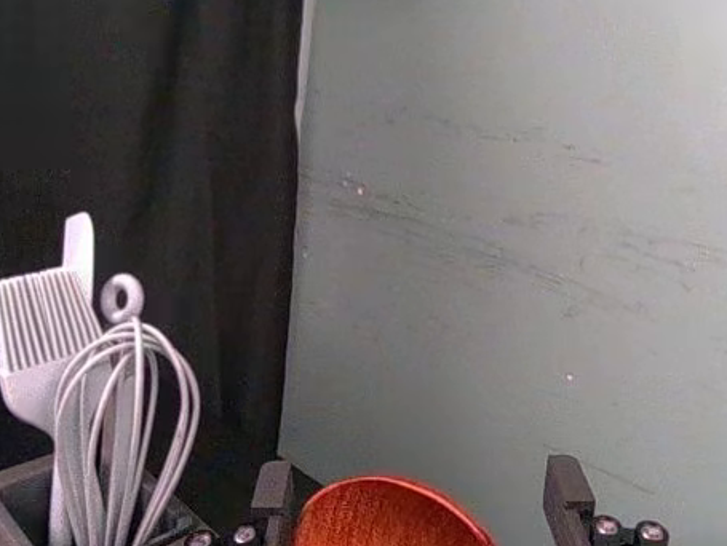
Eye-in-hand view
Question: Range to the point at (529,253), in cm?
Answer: About 69.9 centimeters.

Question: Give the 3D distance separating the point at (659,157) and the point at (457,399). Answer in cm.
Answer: About 37.5 centimeters apart.

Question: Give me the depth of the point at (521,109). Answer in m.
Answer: Looks like 0.675 meters.

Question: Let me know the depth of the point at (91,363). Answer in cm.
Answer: 20.1 centimeters, roughly.

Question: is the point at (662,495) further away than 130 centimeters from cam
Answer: No.

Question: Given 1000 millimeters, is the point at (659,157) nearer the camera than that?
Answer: Yes.

